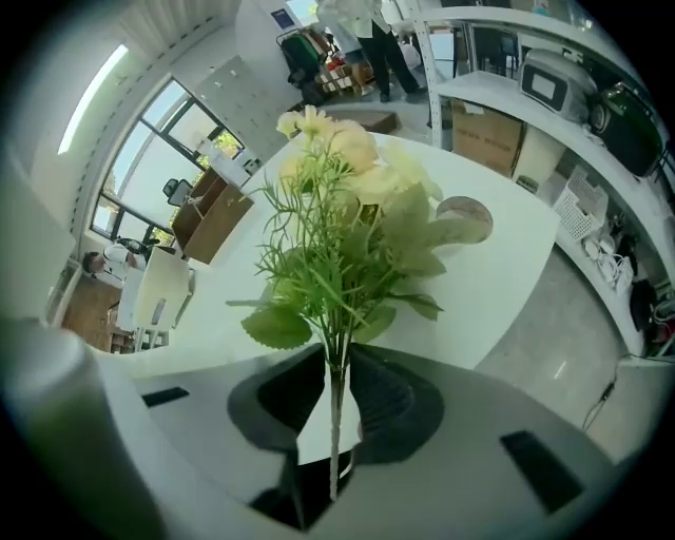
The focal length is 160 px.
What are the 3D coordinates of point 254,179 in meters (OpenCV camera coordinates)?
(-0.217, -0.232, 0.362)

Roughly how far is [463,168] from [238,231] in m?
0.399

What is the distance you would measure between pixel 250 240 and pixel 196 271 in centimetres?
23.8

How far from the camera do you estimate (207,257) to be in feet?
1.041

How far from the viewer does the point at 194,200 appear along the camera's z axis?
0.275m

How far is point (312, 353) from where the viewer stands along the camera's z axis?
0.076 meters

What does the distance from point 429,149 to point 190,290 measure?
0.579 m

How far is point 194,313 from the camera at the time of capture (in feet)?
0.939

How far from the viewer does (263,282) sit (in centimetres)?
22.5

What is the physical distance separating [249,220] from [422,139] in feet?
5.624

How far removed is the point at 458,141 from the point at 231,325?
1.300 meters

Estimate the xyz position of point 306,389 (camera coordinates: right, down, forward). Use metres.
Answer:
(-0.016, 0.063, 0.069)

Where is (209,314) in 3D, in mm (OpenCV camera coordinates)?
(-252, 93, 259)

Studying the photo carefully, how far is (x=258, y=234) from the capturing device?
0.268 metres

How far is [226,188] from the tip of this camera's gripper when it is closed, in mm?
344

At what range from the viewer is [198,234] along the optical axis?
0.906 feet

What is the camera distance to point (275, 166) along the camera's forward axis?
347 millimetres

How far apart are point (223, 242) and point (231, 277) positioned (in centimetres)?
12.2

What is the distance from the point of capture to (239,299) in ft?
0.762
